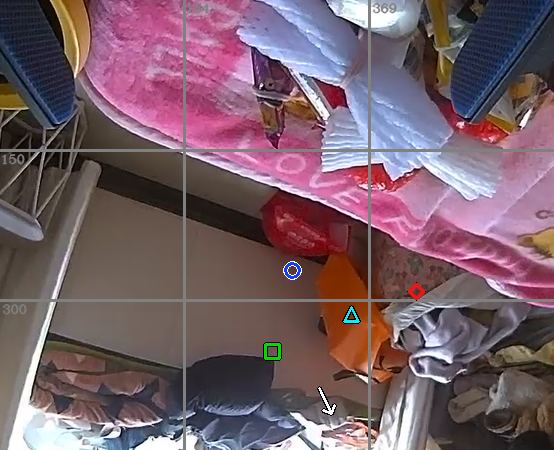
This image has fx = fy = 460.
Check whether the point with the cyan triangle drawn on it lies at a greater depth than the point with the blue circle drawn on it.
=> no
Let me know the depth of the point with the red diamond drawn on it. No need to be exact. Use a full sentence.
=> The camera sees the point with the red diamond drawn on it at a depth of 1.4 meters.
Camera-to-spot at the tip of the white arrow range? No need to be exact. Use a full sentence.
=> The range from the camera to the spot at the tip of the white arrow is 1.8 meters.
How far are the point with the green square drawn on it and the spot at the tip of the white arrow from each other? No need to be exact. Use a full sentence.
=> Between the point with the green square drawn on it and the spot at the tip of the white arrow, the distance is 0.4 meters.
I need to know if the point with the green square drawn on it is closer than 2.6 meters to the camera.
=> yes
